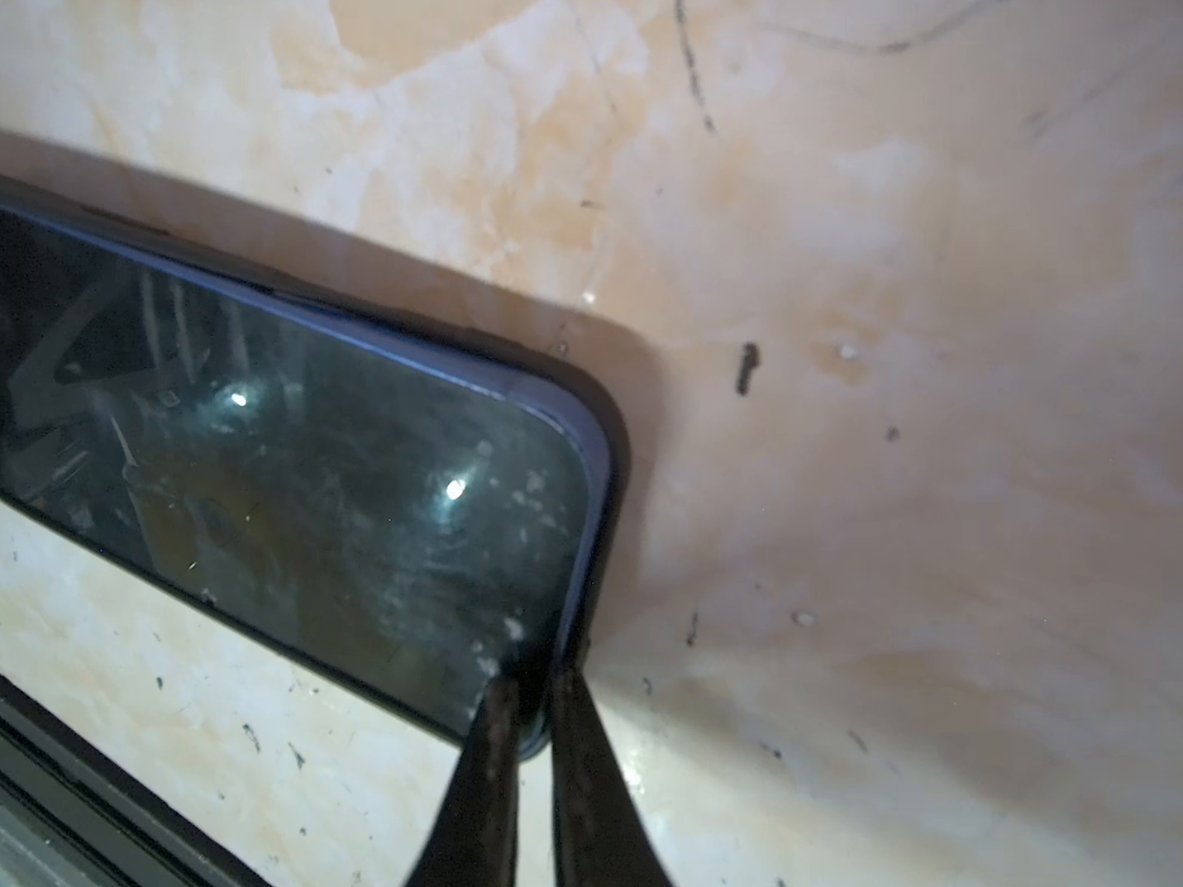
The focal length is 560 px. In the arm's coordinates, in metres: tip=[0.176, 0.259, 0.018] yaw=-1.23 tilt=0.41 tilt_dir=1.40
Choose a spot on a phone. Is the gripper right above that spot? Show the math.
Phone: at (275, 462)
Going straight down, the gripper lands at: (523, 701)
Error right in the picture ≈ -0.043 m
Error up in the picture ≈ 0.037 m
Picture right, in the arm's axes = (cos(yaw), sin(yaw)) = (cos(-1.23), sin(-1.23)) = (0.334, -0.942)
Picture up, in the arm's axes = (-sin(yaw), cos(yaw)) = (0.942, 0.334)
Move = error right × picture right + error up × picture up = -0.043 × (0.334, -0.942) + 0.037 × (0.942, 0.334) = (0.020, 0.053) m
Target = tip + move = (0.176, 0.259) + (0.020, 0.053) = (0.196, 0.312) m
Distance to move = √(0.020² + 0.053²) = 0.057 m
Lined up (within 0.02 m)? 0.057 ≥ 0.02, so no
